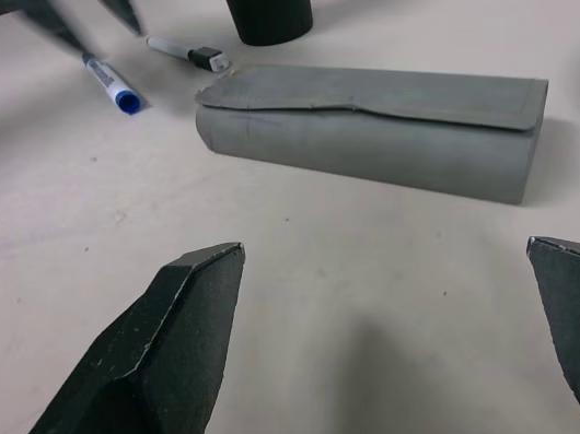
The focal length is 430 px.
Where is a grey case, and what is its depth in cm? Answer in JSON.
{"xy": [453, 133], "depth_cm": 15.4}
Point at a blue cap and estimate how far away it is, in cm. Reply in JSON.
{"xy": [127, 100], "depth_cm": 27.5}
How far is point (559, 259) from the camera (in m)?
0.09
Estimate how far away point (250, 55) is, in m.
0.31
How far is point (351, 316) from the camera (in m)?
0.14
